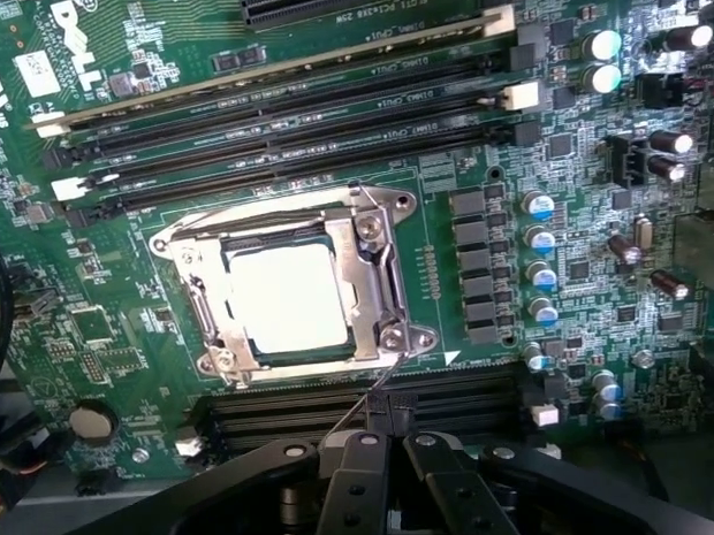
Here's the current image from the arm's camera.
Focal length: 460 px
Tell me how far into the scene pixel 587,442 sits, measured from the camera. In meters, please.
It's about 0.194m away.
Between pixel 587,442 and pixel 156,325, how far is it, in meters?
0.191m
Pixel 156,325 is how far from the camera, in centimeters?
Somewhere near 18.9cm.
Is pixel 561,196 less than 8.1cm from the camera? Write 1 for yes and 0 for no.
0
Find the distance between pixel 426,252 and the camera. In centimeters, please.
That's 16.6cm.
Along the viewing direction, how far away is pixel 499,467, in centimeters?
That's 9.4cm.
